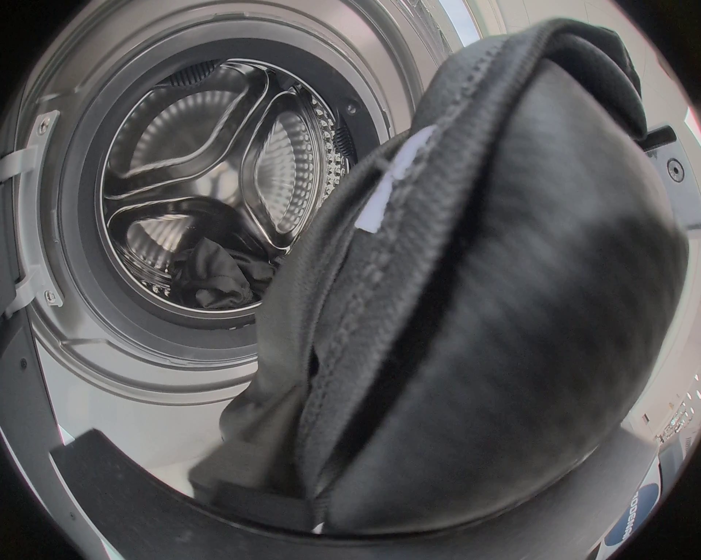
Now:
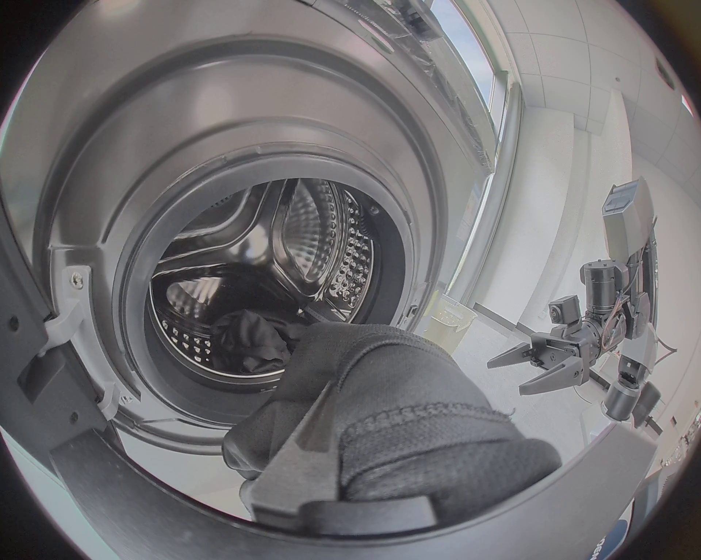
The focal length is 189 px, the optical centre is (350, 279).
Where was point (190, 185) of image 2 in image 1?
moved
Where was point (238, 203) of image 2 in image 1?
[211, 132]
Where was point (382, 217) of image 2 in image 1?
[358, 118]
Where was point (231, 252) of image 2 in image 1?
[199, 189]
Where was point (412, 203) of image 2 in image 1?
[392, 109]
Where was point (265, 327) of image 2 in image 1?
[225, 257]
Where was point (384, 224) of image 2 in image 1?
[360, 127]
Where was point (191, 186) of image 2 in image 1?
moved
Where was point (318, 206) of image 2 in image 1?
[296, 150]
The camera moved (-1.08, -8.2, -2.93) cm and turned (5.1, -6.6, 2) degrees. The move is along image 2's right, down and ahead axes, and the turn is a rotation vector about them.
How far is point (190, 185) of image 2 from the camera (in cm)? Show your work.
In image 1: it moved, so can't triangulate
Depth by eye ≈ 7.6 cm
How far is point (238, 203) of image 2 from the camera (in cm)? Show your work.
In image 1: (211, 132)
Lens distortion: too large to triangulate
Depth by eye ≈ 31.8 cm
